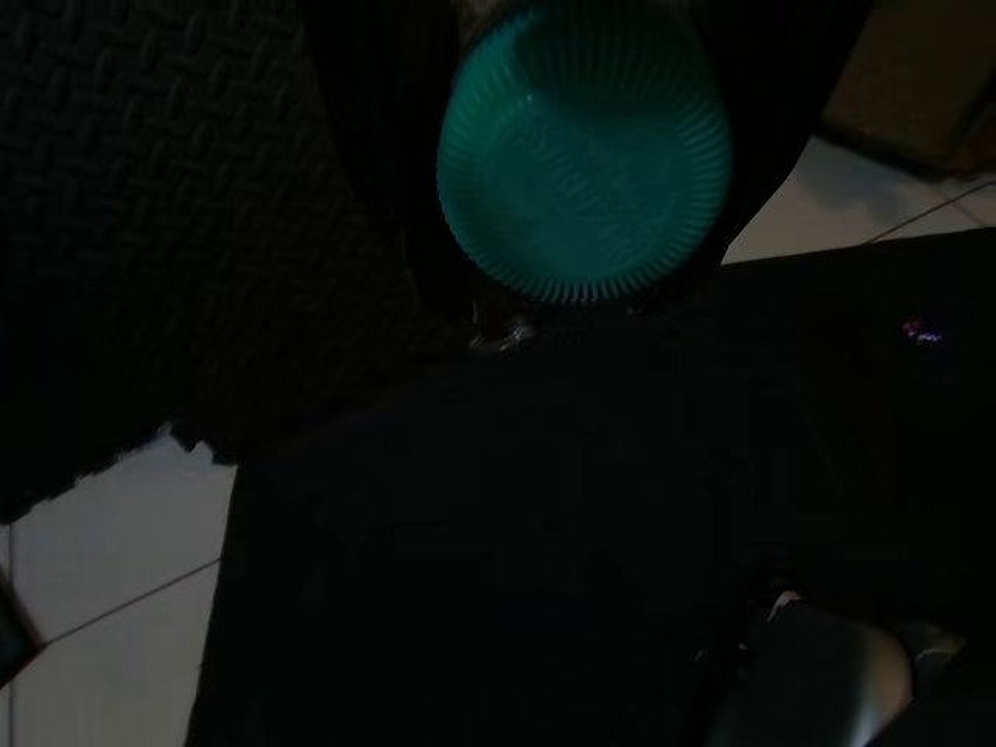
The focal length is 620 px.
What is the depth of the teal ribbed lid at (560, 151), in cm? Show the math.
Physical span ~ 3.2 cm
Edges: (439, 151), (730, 151)
Span in the image = 730 - 439 = 291 px
Depth = focal length * physical span / span in the image = 620 * 3.2 / 291 = 6.8 cm
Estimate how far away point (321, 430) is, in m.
0.701
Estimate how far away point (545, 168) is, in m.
0.067
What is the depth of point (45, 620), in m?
0.636
